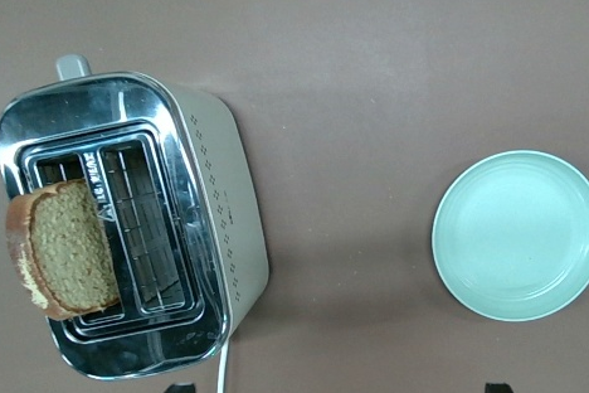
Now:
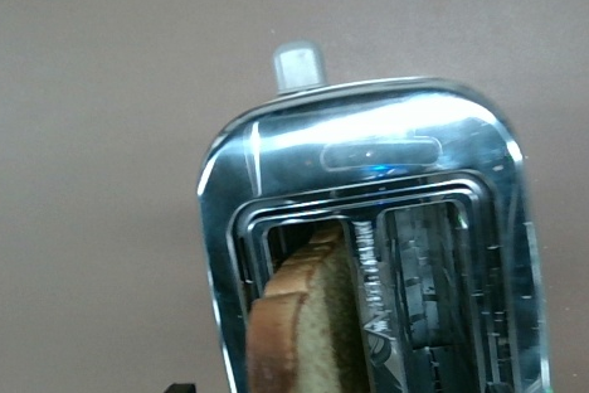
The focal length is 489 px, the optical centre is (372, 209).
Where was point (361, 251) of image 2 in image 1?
[90, 170]
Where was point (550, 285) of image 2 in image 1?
[313, 218]
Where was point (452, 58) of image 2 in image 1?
[225, 61]
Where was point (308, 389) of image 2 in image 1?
[50, 242]
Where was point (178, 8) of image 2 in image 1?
[33, 35]
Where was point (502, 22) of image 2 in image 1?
[257, 34]
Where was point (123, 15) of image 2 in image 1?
out of view
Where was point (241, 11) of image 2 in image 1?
[77, 36]
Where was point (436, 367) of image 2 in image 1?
[162, 247]
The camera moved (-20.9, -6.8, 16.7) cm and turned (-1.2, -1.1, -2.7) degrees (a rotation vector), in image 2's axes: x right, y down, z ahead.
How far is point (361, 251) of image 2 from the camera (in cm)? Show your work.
Match in image 1: (90, 170)
Lens distortion: small
With the camera's turn undone = (90, 170) rotated by (1.2, 1.1, 2.7) degrees = (104, 147)
Shift in x = 104 − 361 = -257 px
Pixels from centre = 104 − 372 = -268 px
Depth = (focal length × move right − pixels from centre × move ahead) / shift = (489 × (-20.9) − (-268) × 16.7) / (-257) = (-10220.1 − (-4475.6)) / (-257) = -5744.5 / (-257) = 22.4 cm
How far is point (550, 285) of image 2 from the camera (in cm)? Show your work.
Match in image 1: (313, 218)
Lens distortion: small
With the camera's turn undone = (313, 218) rotated by (1.2, 1.1, 2.7) degrees = (322, 205)
Shift in x = 322 − 550 = -228 px
Pixels from centre = 322 − 372 = -50 px
Depth = (focal length × move right − pixels from centre × move ahead) / shift = (489 × (-20.9) − (-50) × 16.7) / (-228) = (-10220.1 − (-835)) / (-228) = -9385.1 / (-228) = 41.2 cm
